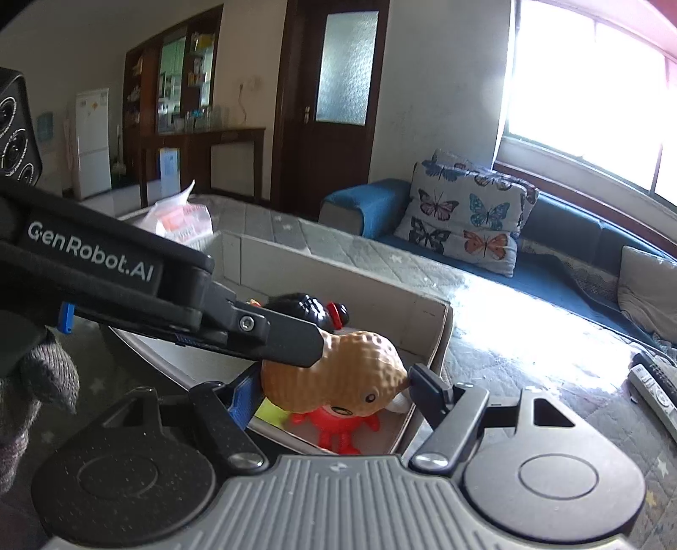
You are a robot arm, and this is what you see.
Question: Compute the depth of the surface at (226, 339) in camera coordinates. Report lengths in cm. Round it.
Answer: 10 centimetres

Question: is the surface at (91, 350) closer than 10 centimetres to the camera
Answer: No

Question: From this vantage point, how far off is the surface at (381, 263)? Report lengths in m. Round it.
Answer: 0.48 metres

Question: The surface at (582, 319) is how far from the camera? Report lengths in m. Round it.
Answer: 0.40 metres

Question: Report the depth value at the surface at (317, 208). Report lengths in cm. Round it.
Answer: 240 centimetres

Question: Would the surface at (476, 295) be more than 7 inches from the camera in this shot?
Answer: Yes

